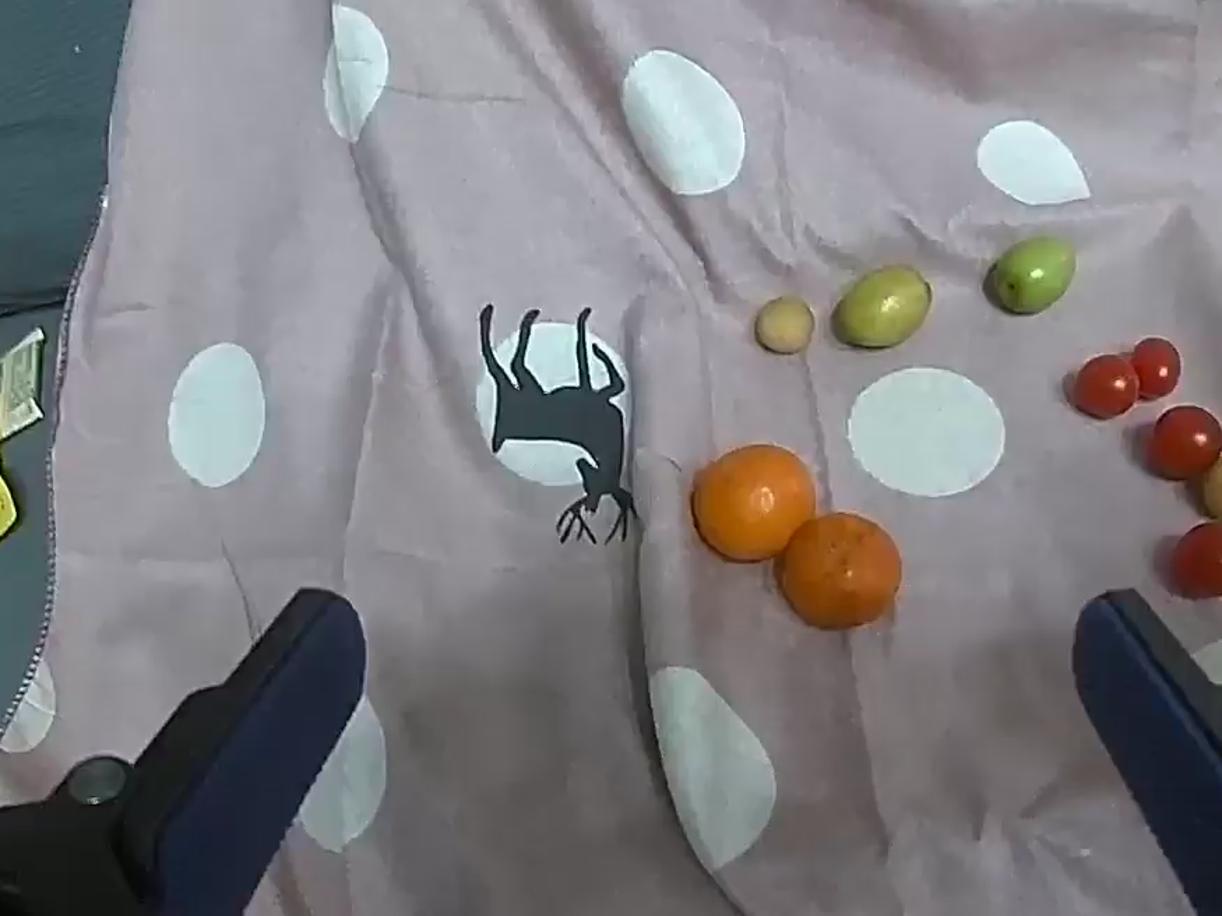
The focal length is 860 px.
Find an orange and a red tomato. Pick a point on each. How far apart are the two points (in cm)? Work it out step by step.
Orange: at (753, 497), depth ≈ 30.7 cm
Red tomato: at (1187, 433), depth ≈ 31.5 cm
Offset across the image ≈ 18.0 cm
Depth offset = 31.5 - 30.7 = 0.8 cm
Straight-line distance = √(offset across the image² + depth offset²) = √(18.0² + 0.8²) = 18.0 cm
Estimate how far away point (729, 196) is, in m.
0.399
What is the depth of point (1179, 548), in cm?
28.7
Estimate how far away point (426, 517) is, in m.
0.330
